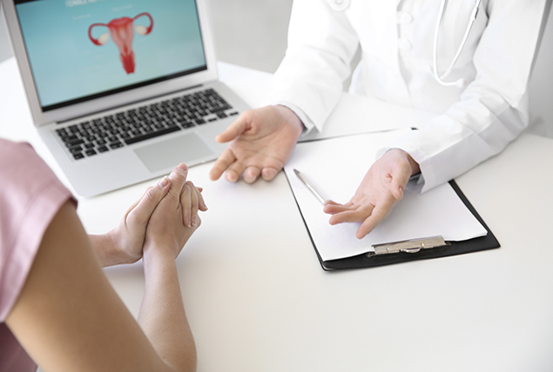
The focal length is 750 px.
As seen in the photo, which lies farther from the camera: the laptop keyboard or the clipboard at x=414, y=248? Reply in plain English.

Between the clipboard at x=414, y=248 and the laptop keyboard, the one that lies farther from the camera is the laptop keyboard.

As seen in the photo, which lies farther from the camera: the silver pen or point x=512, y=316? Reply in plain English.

Between point x=512, y=316 and the silver pen, the one that lies farther from the camera is the silver pen.

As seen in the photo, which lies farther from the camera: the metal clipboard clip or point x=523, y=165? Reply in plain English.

Between point x=523, y=165 and the metal clipboard clip, the one that lies farther from the camera is point x=523, y=165.

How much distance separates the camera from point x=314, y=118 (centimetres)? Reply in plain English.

From the viewpoint of this photo, point x=314, y=118 is 113.8 cm away.

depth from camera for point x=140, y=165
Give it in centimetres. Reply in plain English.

The distance between the lens and point x=140, y=165 is 107.7 cm.

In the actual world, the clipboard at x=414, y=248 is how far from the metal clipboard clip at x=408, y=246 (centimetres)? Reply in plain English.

The estimated distance from the metal clipboard clip at x=408, y=246 to the clipboard at x=414, y=248 is 0.8 cm.

